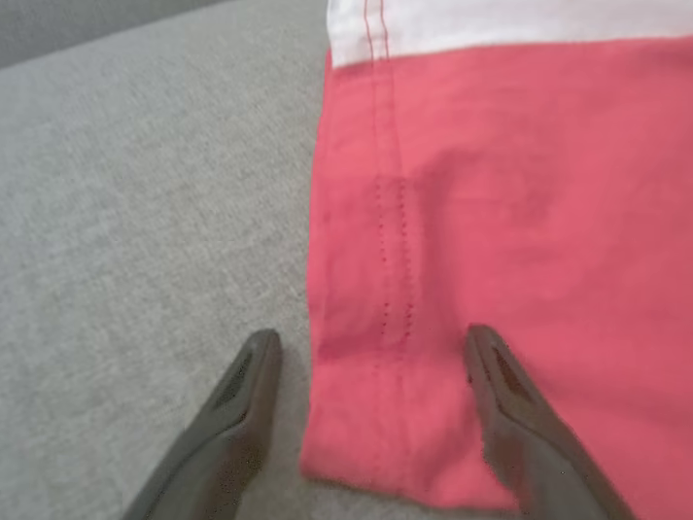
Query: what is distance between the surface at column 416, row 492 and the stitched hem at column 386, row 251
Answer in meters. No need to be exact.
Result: I'd say 0.05 m.
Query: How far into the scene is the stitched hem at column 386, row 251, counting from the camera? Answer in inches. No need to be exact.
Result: Looks like 4 in.
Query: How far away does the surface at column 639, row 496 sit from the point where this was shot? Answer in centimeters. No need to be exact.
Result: Around 8 cm.
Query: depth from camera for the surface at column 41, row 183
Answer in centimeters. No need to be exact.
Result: Roughly 14 cm.
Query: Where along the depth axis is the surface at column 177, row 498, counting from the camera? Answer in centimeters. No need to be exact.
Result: Depth: 6 cm.
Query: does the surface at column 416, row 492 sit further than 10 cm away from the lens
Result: no
